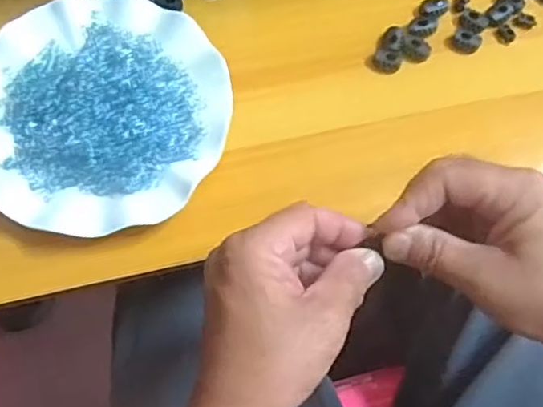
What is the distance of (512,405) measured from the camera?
0.458 m

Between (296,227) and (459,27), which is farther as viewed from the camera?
(459,27)

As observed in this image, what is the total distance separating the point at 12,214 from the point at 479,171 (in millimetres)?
285

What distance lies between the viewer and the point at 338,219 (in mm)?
336

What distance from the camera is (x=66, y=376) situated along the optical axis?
864mm

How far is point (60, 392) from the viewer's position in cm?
86.4

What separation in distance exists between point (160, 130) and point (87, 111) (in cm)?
5.2

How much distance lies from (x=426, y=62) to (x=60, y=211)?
0.290 meters

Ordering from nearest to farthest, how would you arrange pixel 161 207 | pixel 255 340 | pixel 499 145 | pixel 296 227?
1. pixel 255 340
2. pixel 296 227
3. pixel 161 207
4. pixel 499 145

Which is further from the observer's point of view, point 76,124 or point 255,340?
point 76,124

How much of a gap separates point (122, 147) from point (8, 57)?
11.9cm

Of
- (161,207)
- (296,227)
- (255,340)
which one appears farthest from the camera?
(161,207)

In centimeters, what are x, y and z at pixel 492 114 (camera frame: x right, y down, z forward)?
(16.6, -6.8, 45.3)

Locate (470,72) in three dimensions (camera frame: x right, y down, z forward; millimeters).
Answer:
(152, -101, 460)

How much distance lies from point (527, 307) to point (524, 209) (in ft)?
0.155

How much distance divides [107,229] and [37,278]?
0.230 feet

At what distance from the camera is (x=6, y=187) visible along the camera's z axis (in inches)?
15.67

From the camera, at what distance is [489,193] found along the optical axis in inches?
12.14

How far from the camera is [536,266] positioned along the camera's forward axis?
299mm

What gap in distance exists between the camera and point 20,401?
0.846 m

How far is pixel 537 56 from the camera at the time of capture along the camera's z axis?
458 mm

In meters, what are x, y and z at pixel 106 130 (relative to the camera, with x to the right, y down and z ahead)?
(-0.111, -0.049, 0.404)

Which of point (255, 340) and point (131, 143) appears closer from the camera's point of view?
point (255, 340)
